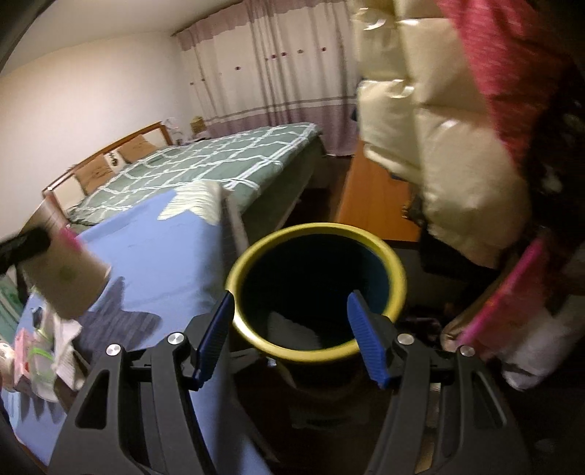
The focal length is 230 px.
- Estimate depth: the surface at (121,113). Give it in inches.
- Roughly 75.4 in.
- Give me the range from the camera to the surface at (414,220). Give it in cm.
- 52.7 cm.
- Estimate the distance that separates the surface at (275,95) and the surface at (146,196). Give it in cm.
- 220.8 cm
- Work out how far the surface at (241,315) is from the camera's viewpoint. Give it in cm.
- Approximately 26.4 cm.
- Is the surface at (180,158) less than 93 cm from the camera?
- no
